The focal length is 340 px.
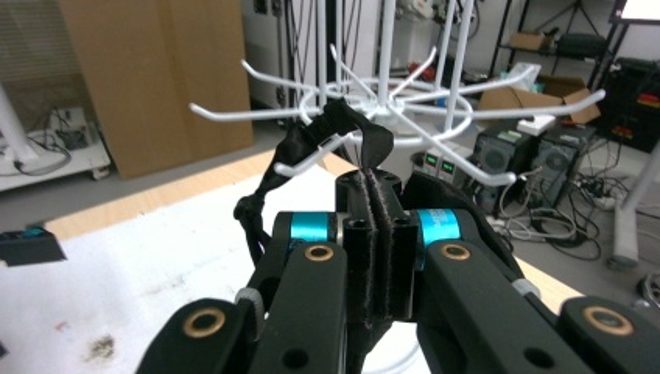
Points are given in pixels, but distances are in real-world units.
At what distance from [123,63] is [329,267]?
1.80m

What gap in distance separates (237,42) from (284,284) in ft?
6.36

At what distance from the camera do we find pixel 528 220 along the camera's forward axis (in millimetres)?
1558

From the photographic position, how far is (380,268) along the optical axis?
81 millimetres

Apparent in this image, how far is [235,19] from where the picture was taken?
1.72 m

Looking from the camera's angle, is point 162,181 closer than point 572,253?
No

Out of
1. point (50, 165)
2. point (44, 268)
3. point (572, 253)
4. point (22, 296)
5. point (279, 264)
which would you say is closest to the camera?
point (279, 264)

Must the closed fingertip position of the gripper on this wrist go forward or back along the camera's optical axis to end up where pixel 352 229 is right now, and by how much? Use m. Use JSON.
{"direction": "back", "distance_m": 0.033}

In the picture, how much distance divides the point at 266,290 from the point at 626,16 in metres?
1.66

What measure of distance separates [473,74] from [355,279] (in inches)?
135.13

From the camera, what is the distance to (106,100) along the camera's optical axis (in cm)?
152.6

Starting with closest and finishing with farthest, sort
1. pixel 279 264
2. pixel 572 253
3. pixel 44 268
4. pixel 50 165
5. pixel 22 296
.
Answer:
pixel 279 264 → pixel 22 296 → pixel 44 268 → pixel 572 253 → pixel 50 165

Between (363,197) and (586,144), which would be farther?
(586,144)

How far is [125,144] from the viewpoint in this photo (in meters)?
1.65

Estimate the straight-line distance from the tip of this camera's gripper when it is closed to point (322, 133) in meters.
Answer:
0.05

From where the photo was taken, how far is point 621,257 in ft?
4.22

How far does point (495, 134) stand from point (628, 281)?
734mm

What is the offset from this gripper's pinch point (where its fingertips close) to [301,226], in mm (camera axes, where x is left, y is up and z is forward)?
(16, -4, -25)

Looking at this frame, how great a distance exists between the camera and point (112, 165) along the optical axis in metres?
1.77

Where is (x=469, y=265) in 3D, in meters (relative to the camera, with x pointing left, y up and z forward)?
(-0.027, -0.015, 0.065)

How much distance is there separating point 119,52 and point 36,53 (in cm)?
62.4

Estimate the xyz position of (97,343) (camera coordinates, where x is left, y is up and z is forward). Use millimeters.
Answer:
(200, -135, 289)

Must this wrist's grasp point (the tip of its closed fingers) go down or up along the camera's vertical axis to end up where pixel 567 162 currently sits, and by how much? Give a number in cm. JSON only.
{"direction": "up", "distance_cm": 10.8}

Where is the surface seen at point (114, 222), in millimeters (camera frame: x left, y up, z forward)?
(289, -48, 451)

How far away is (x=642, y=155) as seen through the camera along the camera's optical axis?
83.73 inches

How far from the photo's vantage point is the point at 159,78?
1620mm

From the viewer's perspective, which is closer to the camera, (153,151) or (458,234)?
(458,234)
